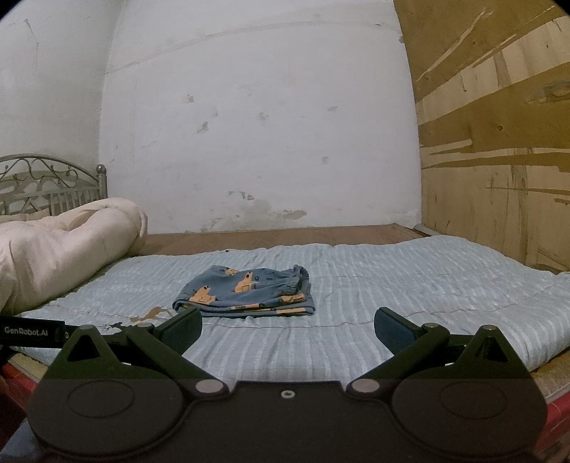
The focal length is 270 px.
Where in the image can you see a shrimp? not in view
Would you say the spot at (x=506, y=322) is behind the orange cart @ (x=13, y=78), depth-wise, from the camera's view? not in the image
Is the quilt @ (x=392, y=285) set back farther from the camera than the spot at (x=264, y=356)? yes
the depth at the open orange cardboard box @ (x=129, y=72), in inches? no open orange cardboard box visible
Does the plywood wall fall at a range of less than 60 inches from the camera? yes
